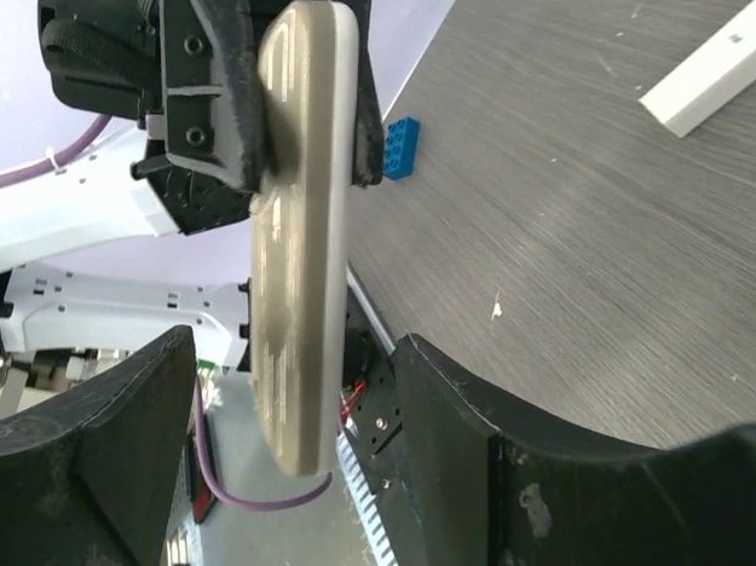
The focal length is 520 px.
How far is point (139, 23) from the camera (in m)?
0.246
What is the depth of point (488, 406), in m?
0.088
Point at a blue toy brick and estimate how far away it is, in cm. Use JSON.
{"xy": [403, 130], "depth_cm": 57.7}
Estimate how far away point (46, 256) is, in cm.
35.3
